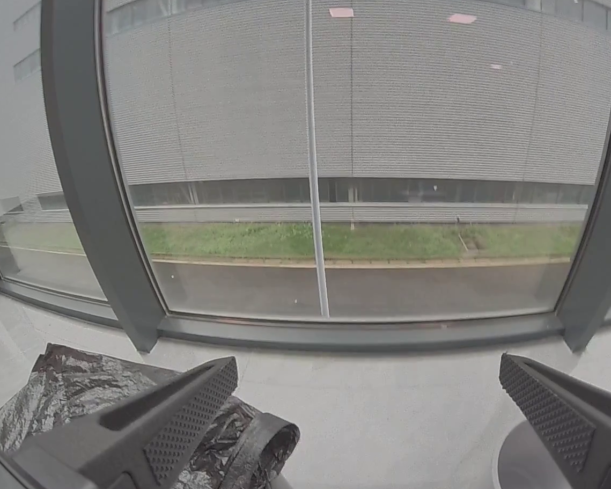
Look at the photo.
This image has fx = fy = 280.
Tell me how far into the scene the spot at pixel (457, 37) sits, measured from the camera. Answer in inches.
16.7 inches

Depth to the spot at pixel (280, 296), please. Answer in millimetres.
839 millimetres

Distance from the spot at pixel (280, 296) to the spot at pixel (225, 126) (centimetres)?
49.1 centimetres

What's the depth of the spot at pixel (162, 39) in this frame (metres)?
0.512 metres

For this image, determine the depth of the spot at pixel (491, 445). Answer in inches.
19.4 inches

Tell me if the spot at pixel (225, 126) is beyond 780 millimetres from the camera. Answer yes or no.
No

